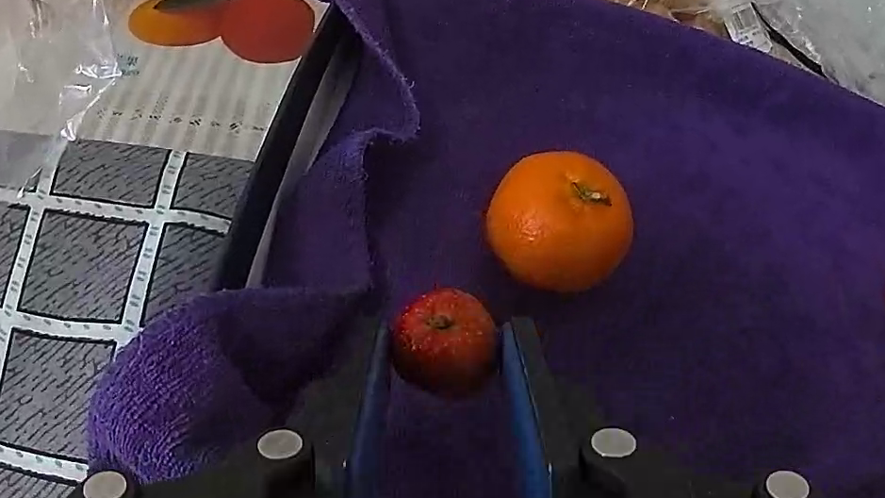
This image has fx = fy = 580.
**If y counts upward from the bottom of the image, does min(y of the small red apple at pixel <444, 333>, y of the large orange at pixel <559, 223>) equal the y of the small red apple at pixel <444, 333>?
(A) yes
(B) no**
(A)

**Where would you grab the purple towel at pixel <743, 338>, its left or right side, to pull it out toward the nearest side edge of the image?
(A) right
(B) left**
(A)

